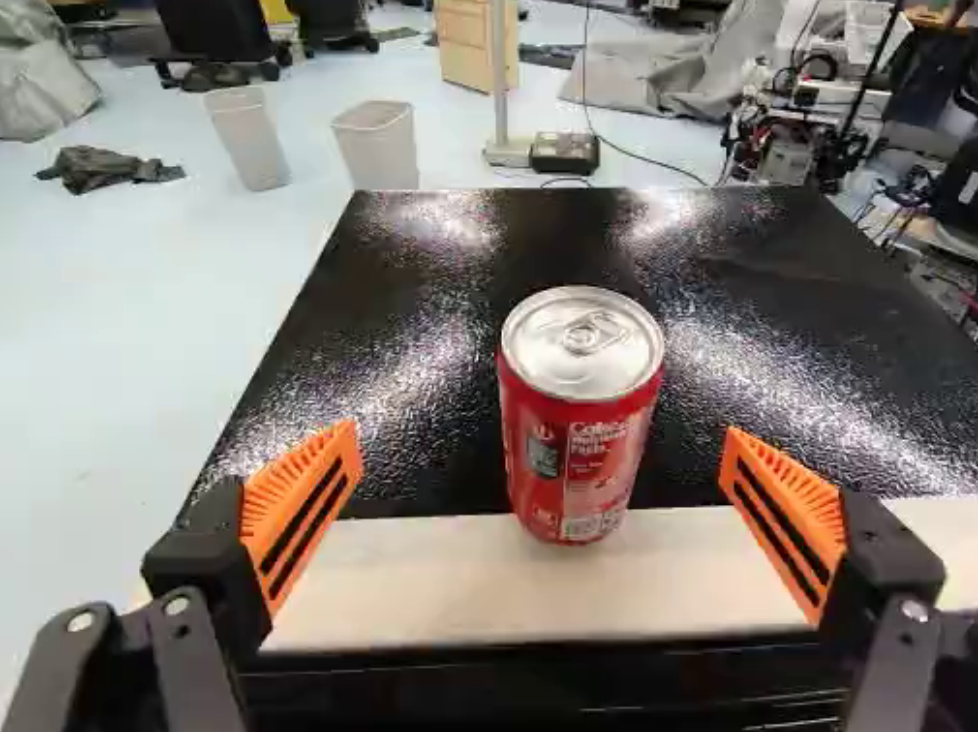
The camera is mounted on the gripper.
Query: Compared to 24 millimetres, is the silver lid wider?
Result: yep
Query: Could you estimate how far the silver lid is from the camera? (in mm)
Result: 160 millimetres
